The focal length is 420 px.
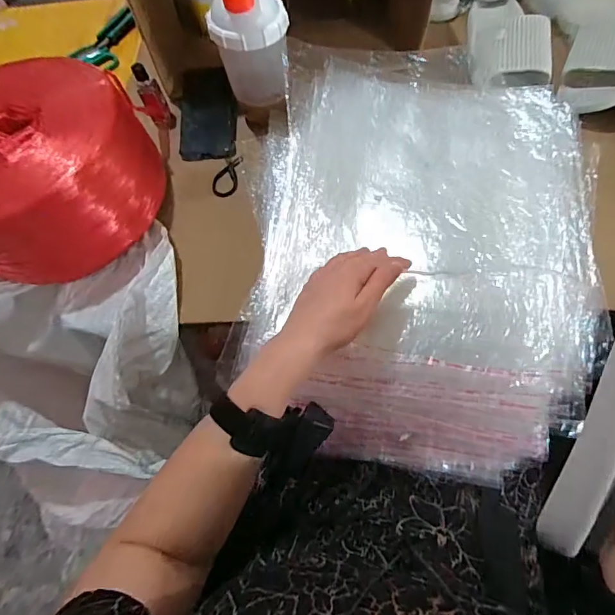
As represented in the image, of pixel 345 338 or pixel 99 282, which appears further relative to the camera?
pixel 99 282

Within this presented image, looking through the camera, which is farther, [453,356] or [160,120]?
[160,120]

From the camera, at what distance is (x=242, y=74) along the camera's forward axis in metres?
0.544

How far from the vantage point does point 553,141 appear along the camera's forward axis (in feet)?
1.643

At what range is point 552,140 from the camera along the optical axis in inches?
19.72

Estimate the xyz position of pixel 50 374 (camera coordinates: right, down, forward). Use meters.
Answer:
(-0.391, 0.097, 0.715)

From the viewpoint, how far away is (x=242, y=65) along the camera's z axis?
0.529 meters

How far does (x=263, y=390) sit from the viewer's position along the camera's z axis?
0.366m

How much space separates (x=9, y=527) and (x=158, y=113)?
103.6 centimetres

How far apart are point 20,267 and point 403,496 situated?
500mm

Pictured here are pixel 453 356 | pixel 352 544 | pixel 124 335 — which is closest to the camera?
pixel 352 544

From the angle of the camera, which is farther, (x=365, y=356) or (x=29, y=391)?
(x=29, y=391)

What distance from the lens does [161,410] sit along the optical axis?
59.6 centimetres

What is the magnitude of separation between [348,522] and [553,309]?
296 millimetres

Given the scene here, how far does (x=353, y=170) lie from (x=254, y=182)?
143 millimetres

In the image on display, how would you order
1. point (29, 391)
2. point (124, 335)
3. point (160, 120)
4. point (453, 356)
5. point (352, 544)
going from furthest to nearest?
point (29, 391), point (160, 120), point (124, 335), point (453, 356), point (352, 544)

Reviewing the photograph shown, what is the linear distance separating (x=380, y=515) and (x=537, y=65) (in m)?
0.659

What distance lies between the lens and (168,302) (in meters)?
0.511

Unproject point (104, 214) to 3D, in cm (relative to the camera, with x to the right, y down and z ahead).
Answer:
(-23.0, -11.1, 50.7)

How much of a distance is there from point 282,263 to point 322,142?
0.168 metres

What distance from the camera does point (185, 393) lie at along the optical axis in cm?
61.1

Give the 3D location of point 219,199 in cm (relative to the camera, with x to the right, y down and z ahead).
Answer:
(-11.6, -15.1, 58.2)

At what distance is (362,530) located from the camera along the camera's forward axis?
0.388m
